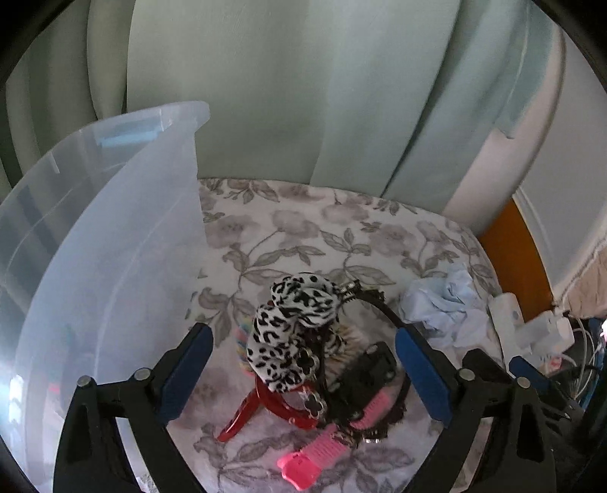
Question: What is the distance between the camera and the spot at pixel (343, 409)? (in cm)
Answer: About 13 cm

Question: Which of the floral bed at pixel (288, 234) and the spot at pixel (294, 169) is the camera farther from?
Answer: The spot at pixel (294, 169)

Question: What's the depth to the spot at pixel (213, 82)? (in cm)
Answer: About 21 cm

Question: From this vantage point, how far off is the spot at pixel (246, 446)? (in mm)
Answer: About 132 mm

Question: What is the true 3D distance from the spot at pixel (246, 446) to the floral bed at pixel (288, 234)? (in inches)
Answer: About 9 in

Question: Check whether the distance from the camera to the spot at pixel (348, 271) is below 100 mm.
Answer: No

